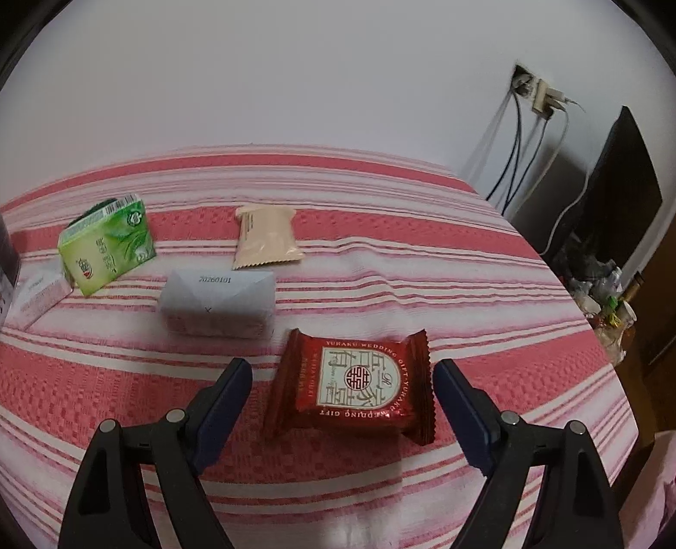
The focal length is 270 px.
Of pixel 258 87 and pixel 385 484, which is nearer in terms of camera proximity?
pixel 385 484

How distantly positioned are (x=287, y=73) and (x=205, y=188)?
0.216 metres

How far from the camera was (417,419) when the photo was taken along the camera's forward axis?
3.95 inches

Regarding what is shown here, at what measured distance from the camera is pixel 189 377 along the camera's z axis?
128 millimetres

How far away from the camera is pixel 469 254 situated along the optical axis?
277 millimetres

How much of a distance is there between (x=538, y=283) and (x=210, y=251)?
0.370 meters

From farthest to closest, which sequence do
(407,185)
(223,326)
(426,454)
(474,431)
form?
(407,185) → (223,326) → (426,454) → (474,431)

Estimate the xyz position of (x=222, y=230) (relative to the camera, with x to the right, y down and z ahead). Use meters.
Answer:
(-0.107, -0.042, 0.229)

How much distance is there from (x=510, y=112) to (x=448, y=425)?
62.6cm

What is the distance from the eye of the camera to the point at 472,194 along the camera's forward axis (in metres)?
0.438

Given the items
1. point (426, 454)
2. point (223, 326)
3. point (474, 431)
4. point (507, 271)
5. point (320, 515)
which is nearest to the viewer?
point (474, 431)

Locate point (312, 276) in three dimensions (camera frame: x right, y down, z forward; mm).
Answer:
(-20, 2, 205)

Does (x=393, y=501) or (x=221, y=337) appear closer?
(x=393, y=501)

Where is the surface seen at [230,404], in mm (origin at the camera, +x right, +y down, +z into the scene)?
(-38, 46, 80)

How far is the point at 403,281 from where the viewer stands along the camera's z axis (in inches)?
8.66

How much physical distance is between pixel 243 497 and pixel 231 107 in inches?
17.73

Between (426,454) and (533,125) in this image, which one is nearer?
(426,454)

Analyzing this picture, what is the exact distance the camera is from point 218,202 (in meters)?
0.264

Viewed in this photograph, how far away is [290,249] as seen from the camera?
0.727 feet

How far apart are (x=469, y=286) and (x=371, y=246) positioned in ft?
0.336

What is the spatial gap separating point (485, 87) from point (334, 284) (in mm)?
518

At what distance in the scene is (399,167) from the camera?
449 mm

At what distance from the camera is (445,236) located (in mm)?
293
